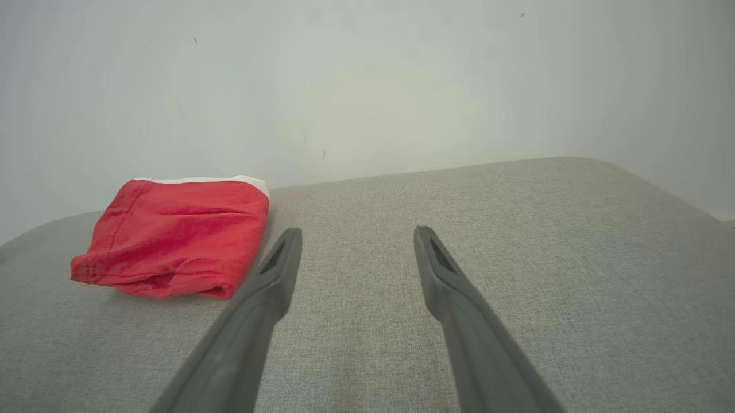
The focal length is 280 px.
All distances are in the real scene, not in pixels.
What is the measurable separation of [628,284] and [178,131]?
74.1 centimetres

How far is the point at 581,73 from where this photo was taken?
1.629 feet

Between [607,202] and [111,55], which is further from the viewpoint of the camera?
[111,55]

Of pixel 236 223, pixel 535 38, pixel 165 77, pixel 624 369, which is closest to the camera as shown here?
pixel 624 369

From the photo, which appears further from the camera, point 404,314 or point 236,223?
point 236,223

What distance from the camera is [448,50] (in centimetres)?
49.1

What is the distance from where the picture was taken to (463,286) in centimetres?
8.1

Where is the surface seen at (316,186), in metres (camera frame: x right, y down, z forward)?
(-0.084, -0.067, 0.452)

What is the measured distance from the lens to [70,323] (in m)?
0.242

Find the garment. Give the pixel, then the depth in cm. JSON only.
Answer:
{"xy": [178, 234], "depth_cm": 26.3}

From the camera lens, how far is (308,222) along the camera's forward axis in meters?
0.333

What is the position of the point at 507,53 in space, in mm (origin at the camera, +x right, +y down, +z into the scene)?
(246, -308, 488)

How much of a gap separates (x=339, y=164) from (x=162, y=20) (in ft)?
1.325

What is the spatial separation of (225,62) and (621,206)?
2.107ft

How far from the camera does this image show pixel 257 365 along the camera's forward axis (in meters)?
0.069

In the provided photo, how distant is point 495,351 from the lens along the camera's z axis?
62 mm

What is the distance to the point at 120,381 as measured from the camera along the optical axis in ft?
0.634

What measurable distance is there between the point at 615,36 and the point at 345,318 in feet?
2.139
